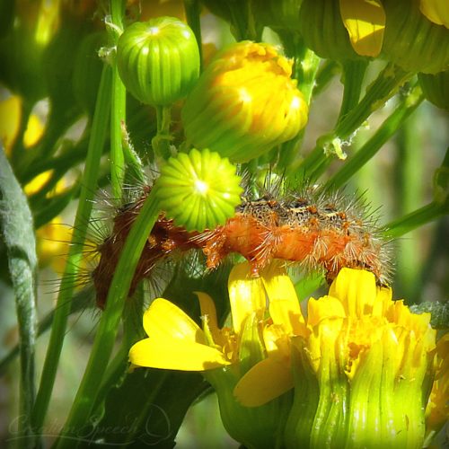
(1) I want to know how far the orange caterpillar at (259, 239) is from the camera. Report lengths in cm. Answer in JSON.
Solution: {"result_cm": 13.1}
(2) If I'm looking through this camera, how far away is the yellow flower at (214, 339)? Report lengths in cm. Answer in JSON.
Solution: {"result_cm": 12.8}
(3) length the orange caterpillar at (259, 239) please
Report lengths in cm. Answer in JSON.
Solution: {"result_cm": 2.6}
